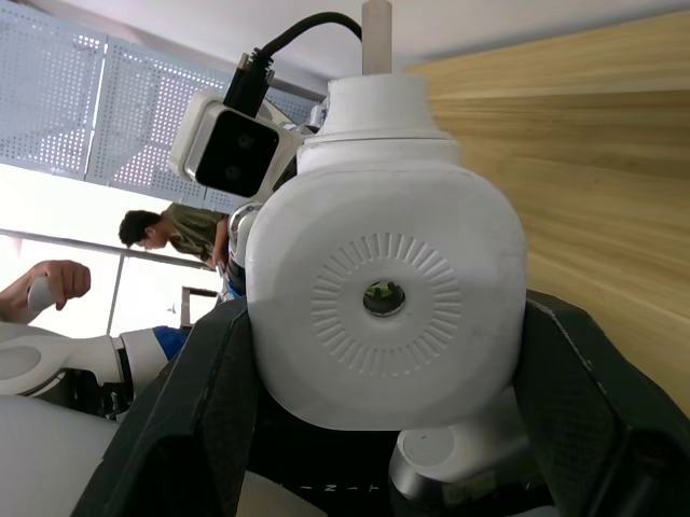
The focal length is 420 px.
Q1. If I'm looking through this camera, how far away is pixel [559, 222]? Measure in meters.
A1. Pixel [559, 222] sits about 0.362 m away.

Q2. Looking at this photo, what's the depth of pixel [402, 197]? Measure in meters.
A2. Depth: 0.078 m.

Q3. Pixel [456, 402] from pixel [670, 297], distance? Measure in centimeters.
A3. About 26.5 cm apart.

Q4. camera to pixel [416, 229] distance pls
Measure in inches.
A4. The depth is 3.1 in.

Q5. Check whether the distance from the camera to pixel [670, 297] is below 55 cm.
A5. Yes.

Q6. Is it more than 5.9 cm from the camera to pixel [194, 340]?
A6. Yes.

